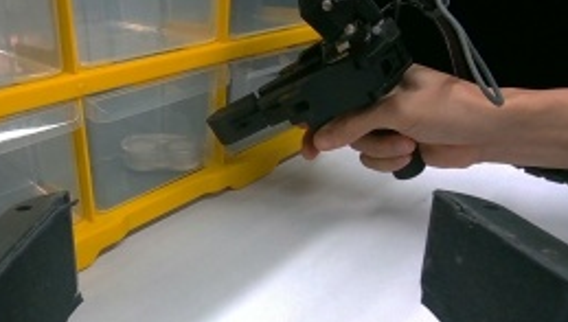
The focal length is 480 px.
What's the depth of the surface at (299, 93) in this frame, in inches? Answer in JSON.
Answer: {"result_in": 12}
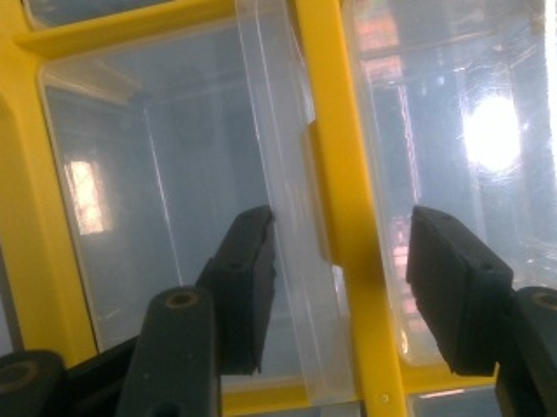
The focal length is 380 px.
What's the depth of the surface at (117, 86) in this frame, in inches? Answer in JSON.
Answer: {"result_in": 5}
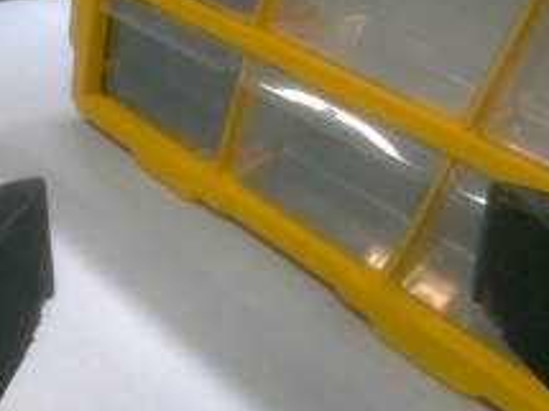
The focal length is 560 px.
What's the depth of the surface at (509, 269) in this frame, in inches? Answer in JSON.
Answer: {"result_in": 4}
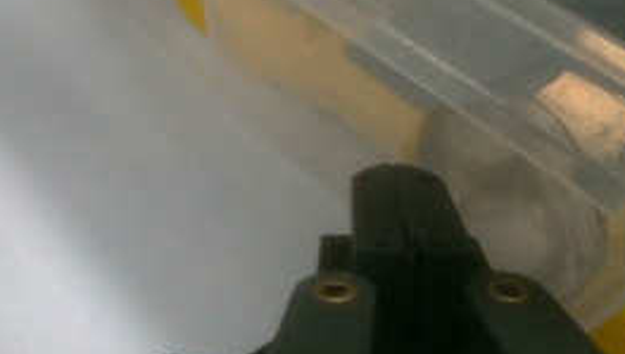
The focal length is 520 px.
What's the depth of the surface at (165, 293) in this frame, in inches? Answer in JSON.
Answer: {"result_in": 6}
